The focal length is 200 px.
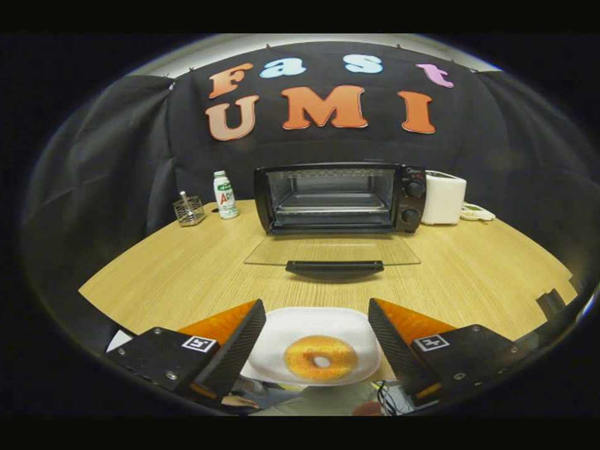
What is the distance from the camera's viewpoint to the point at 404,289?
0.26 meters

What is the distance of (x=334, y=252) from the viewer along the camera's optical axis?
1.297 feet

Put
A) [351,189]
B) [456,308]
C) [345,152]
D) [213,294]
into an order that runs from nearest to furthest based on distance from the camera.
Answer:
1. [456,308]
2. [213,294]
3. [351,189]
4. [345,152]

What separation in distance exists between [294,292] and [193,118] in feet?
3.60

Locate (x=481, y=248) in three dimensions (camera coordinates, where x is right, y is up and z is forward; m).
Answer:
(0.409, -0.056, 0.322)

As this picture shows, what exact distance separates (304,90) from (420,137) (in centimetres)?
55.3

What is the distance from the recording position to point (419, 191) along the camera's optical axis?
0.35 m

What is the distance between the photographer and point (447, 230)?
16.78 inches

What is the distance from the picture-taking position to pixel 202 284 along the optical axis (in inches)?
12.93

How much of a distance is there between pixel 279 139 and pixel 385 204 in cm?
62.4

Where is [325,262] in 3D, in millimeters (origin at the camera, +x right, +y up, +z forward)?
(37, -64, 297)

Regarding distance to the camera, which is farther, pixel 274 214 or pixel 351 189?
pixel 351 189

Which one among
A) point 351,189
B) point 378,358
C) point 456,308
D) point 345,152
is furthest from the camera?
point 345,152

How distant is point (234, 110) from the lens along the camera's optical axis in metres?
0.80

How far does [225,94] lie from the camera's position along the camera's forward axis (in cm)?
75.2

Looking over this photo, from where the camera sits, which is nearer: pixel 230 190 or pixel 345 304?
pixel 345 304

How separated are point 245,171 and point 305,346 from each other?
91.0cm

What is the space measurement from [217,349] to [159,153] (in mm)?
1196

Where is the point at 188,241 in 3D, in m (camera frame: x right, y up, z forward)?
(-0.323, -0.051, 0.526)

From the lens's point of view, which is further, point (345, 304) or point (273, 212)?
point (273, 212)

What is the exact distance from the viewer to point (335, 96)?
0.69 m

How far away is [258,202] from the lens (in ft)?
1.43

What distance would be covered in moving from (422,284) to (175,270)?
47.8 centimetres
